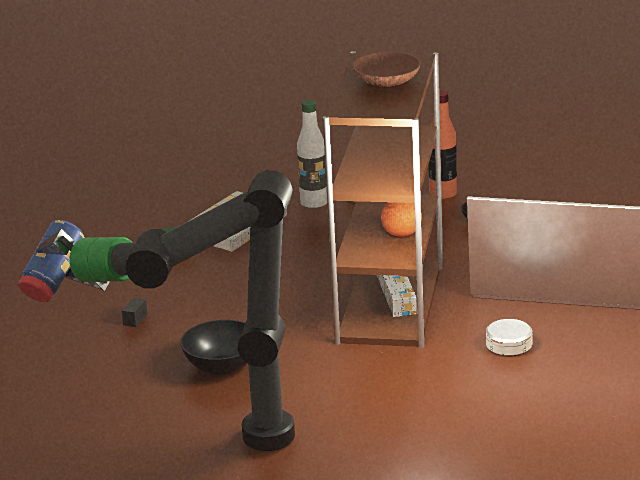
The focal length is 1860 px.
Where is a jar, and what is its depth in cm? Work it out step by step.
Pixel: (48, 266)
Endpoints: (35, 251), (67, 269)
Size in pixels = sqrt((67 - 35)^2 + (269 - 251)^2) = 37 px
Actual size ≈ 6.1 cm
Depth = focal length * actual size / size in pixels = 1860 * 6.1 / 37 = 306.6 cm
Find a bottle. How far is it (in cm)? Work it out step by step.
Pixel: (311, 159)
Endpoints: (308, 100), (313, 207)
Size in pixels = sqrt((313 - 308)^2 + (207 - 100)^2) = 107 px
Actual size ≈ 23.8 cm
Depth = focal length * actual size / size in pixels = 1860 * 23.8 / 107 = 413.7 cm
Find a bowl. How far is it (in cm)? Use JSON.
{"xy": [214, 346], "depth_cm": 345.6}
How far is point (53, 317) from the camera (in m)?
3.614
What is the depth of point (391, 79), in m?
3.337
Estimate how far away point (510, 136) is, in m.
4.277
